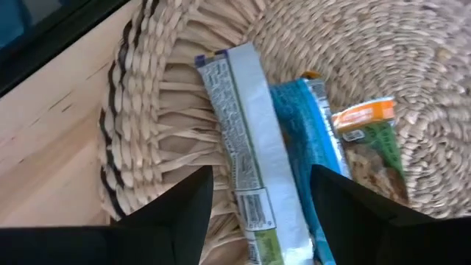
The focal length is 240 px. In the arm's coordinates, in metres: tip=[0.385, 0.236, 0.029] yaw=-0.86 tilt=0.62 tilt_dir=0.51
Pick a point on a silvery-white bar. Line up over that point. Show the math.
Silvery-white bar: pixel (246, 154)
Where the gripper would land: (260, 173)
Gap right in the picture ≈ -0.006 m
Gap up in the picture ≈ 0.009 m
Picture right, in the arm's axes = (cos(yaw), sin(yaw)) = (cos(-0.86), sin(-0.86)) = (0.652, -0.758)
Picture up, in the arm's axes = (-sin(yaw), cos(yaw)) = (0.758, 0.652)
Move = gap right × picture right + gap up × picture up = -0.006 × (0.652, -0.758) + 0.009 × (0.758, 0.652) = (0.003, 0.010) m
Goal = tip + move = (0.385, 0.236) + (0.003, 0.010) = (0.388, 0.246) m
Distance to move = √(0.003² + 0.010²) = 0.010 m
Lined up before moving (within 0.02 m)? 0.010 < 0.02, so yes
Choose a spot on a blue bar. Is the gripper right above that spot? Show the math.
Blue bar: pixel (305, 140)
Where the gripper would land: (260, 173)
Gap right in the picture ≈ 0.025 m
Gap up in the picture ≈ 0.017 m
Picture right, in the arm's axes = (cos(yaw), sin(yaw)) = (cos(-0.86), sin(-0.86)) = (0.652, -0.758)
Picture up, in the arm's axes = (-sin(yaw), cos(yaw)) = (0.758, 0.652)
Move = gap right × picture right + gap up × picture up = 0.025 × (0.652, -0.758) + 0.017 × (0.758, 0.652) = (0.029, -0.008) m
Goal = tip + move = (0.385, 0.236) + (0.029, -0.008) = (0.414, 0.228) m
Distance to move = √(0.029² + (-0.008)²) = 0.030 m
Lined up (within 0.02 m)? 0.030 ≥ 0.02, so no
